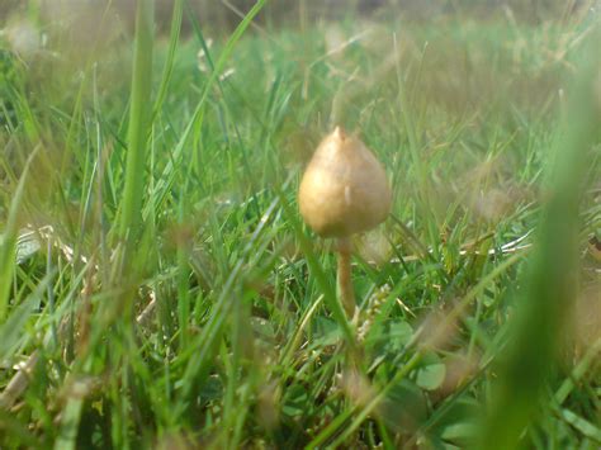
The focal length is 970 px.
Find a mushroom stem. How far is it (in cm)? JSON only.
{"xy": [345, 276], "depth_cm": 12.5}
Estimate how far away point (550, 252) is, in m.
0.065
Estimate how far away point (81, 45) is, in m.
0.163
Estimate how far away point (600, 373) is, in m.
0.115
